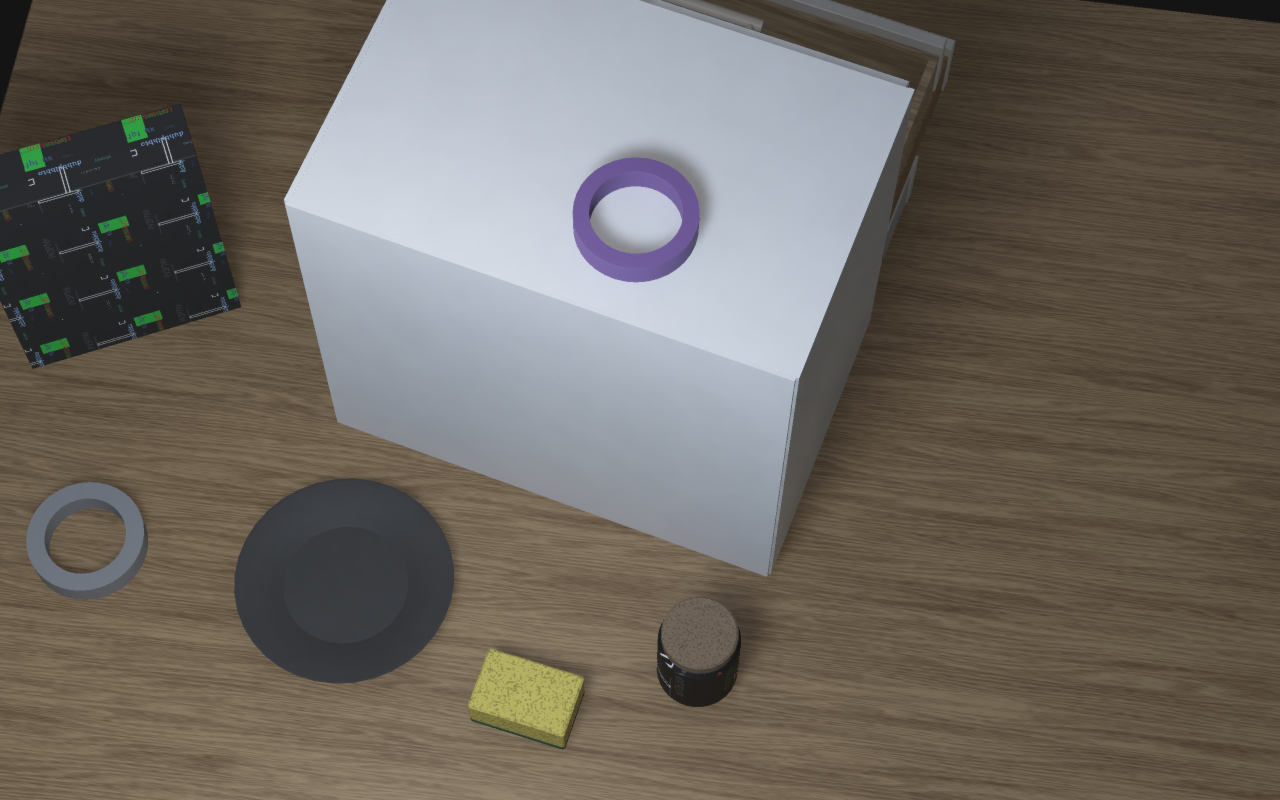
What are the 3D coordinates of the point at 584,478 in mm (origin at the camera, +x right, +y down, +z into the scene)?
(-51, 73, 2343)

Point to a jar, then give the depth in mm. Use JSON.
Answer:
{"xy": [698, 652], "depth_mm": 2244}

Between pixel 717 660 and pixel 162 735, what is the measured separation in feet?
1.692

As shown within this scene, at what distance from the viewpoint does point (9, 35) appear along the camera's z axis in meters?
3.526

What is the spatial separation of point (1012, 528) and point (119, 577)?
0.840 metres

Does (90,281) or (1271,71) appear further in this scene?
(1271,71)

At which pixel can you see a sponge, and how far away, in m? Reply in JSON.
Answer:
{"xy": [526, 698], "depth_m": 2.290}

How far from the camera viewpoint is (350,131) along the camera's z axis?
2.101m

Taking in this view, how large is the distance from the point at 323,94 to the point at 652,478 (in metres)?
0.608

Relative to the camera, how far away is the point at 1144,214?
2556 mm

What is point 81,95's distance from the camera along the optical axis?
2.609 meters

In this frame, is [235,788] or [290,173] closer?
[235,788]

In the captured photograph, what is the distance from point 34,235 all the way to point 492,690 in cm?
57.9

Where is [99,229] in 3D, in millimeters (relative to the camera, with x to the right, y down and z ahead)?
(-489, -154, 2294)

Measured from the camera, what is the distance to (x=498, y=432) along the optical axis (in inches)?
91.47

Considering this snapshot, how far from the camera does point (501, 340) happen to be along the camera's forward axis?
214.5 cm

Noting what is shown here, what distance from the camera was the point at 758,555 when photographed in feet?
7.703

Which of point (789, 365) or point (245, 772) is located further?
point (245, 772)

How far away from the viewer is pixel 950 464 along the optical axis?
2437 millimetres
